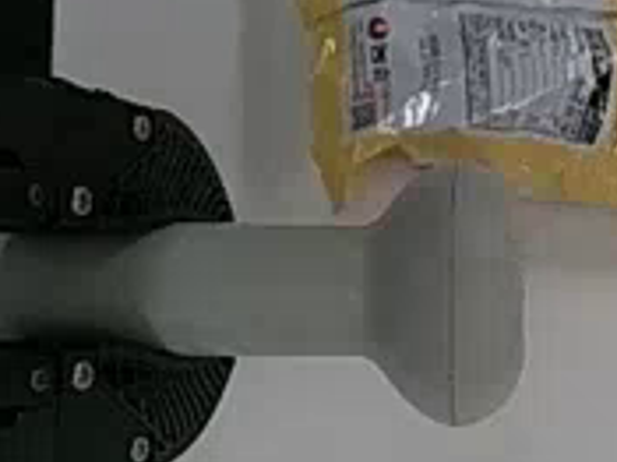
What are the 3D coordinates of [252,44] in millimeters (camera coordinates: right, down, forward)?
(-23, -83, 360)

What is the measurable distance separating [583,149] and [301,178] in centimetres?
12.2

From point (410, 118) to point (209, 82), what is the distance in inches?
3.71

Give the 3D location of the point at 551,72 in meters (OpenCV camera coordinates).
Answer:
(0.101, -0.067, 0.312)

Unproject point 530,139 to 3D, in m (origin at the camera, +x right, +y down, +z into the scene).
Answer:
(0.092, -0.038, 0.309)

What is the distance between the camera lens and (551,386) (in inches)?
13.11

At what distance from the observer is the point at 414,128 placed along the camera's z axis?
301 millimetres

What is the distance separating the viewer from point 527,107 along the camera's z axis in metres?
0.31

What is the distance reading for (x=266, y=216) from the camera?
13.08 inches

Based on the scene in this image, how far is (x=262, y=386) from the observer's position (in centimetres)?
31.0

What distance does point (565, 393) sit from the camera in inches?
13.12

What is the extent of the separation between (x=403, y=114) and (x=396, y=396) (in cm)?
11.6

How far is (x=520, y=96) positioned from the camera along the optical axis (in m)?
0.31

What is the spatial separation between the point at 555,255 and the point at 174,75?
0.619 feet

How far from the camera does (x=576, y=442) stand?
32.6cm

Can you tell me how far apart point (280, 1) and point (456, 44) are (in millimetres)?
97

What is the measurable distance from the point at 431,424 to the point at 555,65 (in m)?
0.16

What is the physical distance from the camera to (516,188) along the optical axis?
1.071 feet
